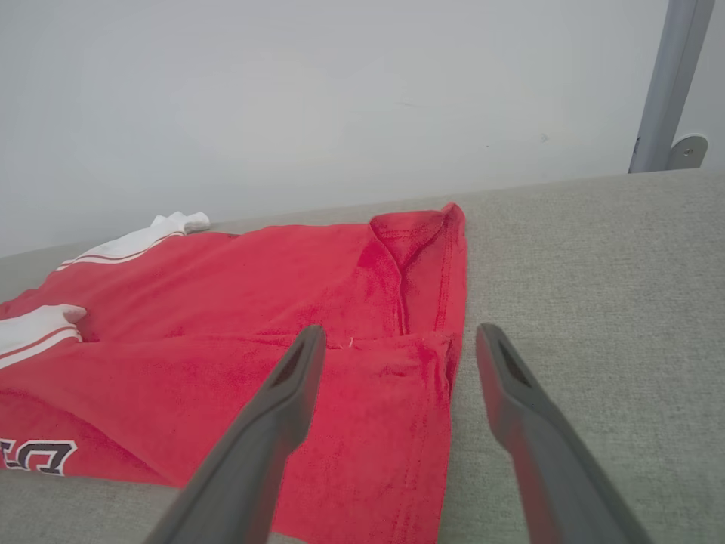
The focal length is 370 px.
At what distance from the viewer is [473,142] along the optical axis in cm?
47.6

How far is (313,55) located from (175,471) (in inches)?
16.75

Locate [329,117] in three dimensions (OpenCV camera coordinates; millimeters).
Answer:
(-41, -200, 483)

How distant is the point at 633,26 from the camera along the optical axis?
1.169 feet

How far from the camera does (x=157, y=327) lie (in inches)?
11.97

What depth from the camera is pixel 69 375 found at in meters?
0.27

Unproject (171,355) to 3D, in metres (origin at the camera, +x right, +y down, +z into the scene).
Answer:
(-0.125, 0.055, 0.253)

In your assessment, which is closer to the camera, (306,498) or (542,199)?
(306,498)

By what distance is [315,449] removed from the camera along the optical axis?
19.7 cm

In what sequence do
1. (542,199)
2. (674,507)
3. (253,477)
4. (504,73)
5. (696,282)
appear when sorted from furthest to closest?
(504,73) → (542,199) → (696,282) → (674,507) → (253,477)

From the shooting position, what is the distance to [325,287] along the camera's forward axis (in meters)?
0.27

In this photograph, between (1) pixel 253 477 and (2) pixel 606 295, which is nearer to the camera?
(1) pixel 253 477

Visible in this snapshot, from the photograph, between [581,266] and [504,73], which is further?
[504,73]

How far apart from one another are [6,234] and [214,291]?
719mm

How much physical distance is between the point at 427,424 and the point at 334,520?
6.1cm

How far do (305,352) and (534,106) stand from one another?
460 mm

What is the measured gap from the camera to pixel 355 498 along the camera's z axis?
176mm

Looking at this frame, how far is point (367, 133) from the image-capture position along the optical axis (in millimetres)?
490

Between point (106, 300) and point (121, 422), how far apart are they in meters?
0.16

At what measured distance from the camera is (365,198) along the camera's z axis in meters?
0.56

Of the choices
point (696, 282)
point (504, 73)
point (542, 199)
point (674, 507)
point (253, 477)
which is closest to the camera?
point (253, 477)

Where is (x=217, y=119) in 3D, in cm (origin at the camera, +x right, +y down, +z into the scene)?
(-19.3, -20.5, 50.9)

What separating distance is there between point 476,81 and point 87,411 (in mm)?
471
